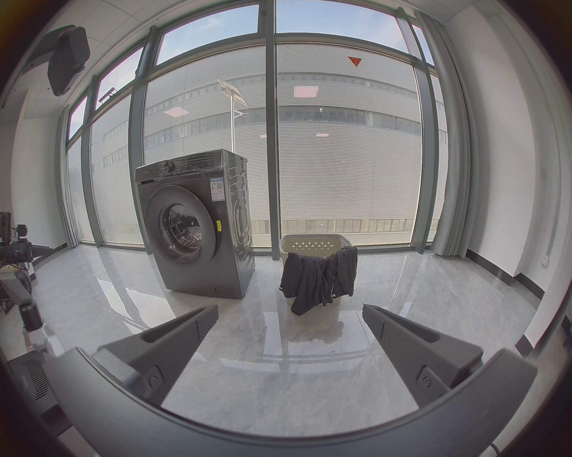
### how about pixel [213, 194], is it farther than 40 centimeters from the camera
Yep.

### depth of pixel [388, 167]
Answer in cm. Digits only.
119

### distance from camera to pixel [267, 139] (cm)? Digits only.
103

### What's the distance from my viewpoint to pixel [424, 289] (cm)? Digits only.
80

